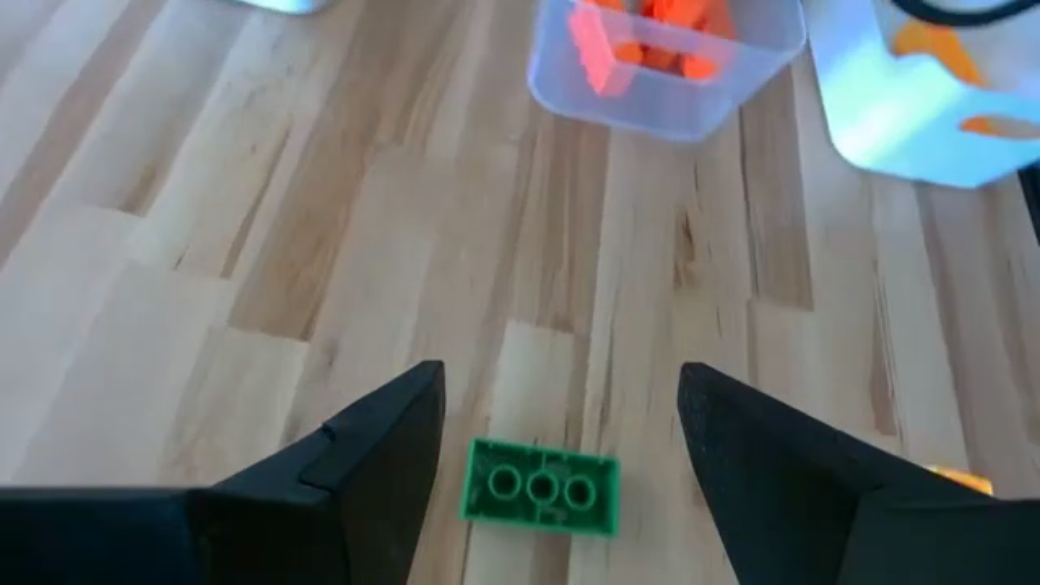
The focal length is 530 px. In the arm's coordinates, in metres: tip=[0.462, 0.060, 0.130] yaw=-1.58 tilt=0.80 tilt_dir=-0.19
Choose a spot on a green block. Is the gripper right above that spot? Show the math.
Green block: at (541, 486)
Where the gripper would land: (496, 464)
Error right in the picture ≈ 0.019 m
Error up in the picture ≈ -0.009 m
Picture right, in the arm's axes = (cos(yaw), sin(yaw)) = (cos(-1.58), sin(-1.58)) = (-0.009, -1.000)
Picture up, in the arm's axes = (-sin(yaw), cos(yaw)) = (1.000, -0.009)
Move = error right × picture right + error up × picture up = 0.019 × (-0.009, -1.000) + (-0.009) × (1.000, -0.009) = (-0.009, -0.019) m
New position = tip + move = (0.462, 0.060) + (-0.009, -0.019) = (0.453, 0.041) m
Distance to move = √((-0.009)² + (-0.019)²) = 0.021 m
Lined up (within 0.02 m)? 0.021 ≥ 0.02, so no
